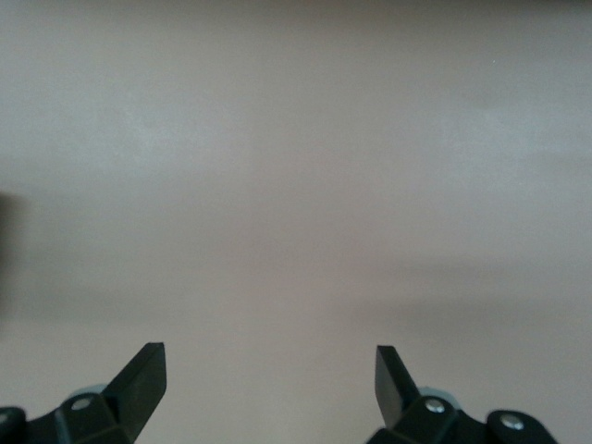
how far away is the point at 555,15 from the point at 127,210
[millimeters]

731 millimeters.

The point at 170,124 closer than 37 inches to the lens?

Yes.

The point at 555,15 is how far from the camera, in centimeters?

54.3 centimeters.

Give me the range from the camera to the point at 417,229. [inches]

22.5 inches.

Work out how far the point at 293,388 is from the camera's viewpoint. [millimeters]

595 millimeters.

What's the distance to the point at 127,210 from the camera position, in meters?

0.573 meters.

